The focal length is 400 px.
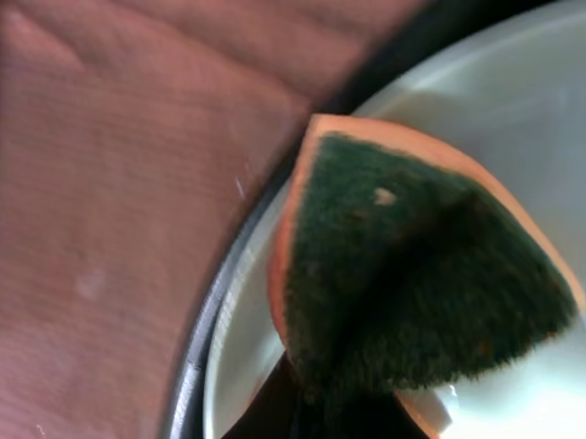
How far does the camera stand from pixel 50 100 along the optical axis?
12.9 cm

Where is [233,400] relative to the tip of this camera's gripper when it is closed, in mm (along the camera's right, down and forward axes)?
(-25, 21, 26)

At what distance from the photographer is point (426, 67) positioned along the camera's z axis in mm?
95

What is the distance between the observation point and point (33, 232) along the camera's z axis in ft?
0.448

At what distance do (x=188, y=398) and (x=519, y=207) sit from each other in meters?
0.111

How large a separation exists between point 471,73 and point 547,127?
0.023 metres

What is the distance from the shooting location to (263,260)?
11.3cm

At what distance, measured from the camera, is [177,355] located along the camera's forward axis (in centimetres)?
12.5

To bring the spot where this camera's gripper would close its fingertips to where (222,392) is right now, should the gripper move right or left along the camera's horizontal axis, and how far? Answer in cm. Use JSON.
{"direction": "left", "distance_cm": 2.8}

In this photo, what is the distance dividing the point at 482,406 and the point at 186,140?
0.112m

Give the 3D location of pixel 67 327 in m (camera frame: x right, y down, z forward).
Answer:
(-0.074, 0.036, 0.137)

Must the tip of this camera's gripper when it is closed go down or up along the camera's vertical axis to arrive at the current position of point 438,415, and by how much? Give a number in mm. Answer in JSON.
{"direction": "down", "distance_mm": 20}

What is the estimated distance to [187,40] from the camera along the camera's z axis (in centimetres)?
11.4

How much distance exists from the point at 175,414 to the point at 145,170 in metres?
0.077

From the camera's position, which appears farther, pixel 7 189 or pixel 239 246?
pixel 7 189

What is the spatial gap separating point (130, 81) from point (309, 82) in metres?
0.055

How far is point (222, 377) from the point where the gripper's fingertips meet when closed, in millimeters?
41

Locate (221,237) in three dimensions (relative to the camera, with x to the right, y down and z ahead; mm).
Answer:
(-20, 5, 117)

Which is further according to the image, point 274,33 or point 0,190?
point 0,190

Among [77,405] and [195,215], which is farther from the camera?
[77,405]

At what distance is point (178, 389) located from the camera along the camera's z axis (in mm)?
127

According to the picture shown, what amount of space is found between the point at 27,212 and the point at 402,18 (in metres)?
0.130

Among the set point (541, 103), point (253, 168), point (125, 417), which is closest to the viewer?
point (541, 103)

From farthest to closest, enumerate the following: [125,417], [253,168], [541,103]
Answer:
1. [125,417]
2. [253,168]
3. [541,103]

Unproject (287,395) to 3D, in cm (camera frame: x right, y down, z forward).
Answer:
(-0.1, 3.0, 6.7)

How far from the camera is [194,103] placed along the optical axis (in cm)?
11.5

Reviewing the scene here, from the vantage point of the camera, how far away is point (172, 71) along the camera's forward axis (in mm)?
116
